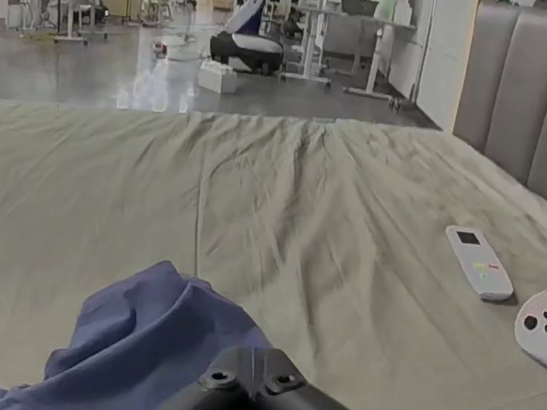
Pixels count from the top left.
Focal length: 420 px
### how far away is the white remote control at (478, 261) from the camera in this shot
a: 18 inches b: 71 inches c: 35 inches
a

